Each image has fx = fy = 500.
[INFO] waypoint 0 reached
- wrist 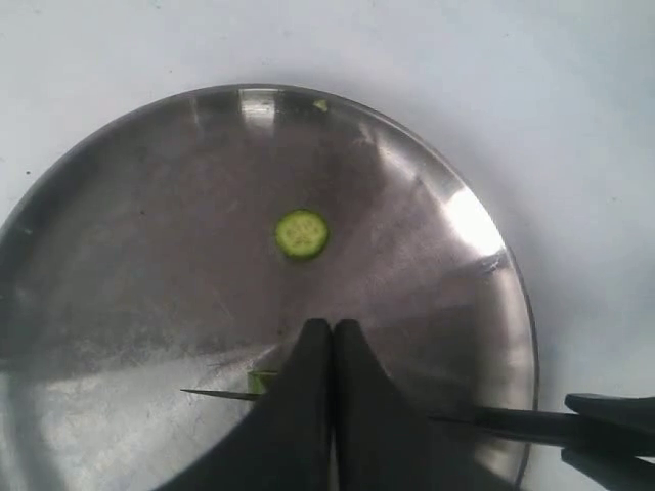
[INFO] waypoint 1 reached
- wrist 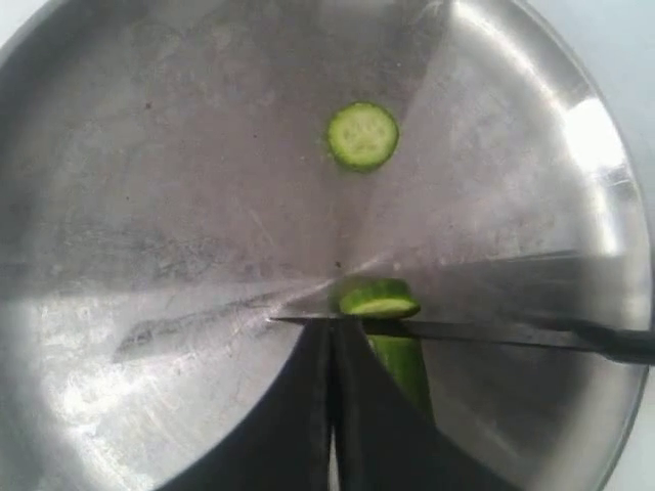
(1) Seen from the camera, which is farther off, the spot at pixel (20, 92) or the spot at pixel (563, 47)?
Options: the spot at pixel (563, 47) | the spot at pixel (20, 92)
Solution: the spot at pixel (563, 47)
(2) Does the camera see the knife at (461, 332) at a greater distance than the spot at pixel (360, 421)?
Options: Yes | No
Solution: Yes
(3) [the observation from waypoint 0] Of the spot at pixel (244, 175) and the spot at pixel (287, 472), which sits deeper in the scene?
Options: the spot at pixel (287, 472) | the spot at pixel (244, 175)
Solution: the spot at pixel (244, 175)
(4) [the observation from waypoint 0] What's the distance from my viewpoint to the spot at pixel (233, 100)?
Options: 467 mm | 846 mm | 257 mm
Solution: 257 mm
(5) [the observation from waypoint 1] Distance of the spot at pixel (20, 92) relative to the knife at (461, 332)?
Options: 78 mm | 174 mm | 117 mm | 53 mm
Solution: 174 mm
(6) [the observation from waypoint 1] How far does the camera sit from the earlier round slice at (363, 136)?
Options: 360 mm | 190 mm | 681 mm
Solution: 190 mm
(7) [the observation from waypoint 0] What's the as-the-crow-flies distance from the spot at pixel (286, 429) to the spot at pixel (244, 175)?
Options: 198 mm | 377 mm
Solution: 198 mm
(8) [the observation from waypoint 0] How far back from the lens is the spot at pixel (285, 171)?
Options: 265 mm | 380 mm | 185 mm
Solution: 265 mm
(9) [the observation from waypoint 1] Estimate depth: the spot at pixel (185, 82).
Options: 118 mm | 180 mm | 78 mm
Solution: 180 mm
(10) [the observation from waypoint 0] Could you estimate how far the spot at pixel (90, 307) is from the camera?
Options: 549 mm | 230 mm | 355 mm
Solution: 230 mm
